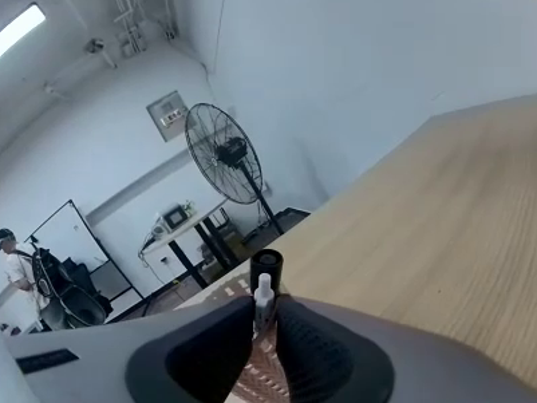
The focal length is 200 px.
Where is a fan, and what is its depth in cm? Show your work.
Pixel: (224, 153)
Edges: (210, 183), (258, 159)
Size in pixels = √((258 − 210)² + (183 − 159)²) = 54 px
True size ≈ 38.9 cm
Distance = focal length × true size ÷ size in pixels = 200 × 38.9 ÷ 54 = 144.1 cm
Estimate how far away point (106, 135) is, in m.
2.216
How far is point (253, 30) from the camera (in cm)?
119.0
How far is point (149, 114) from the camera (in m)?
2.360
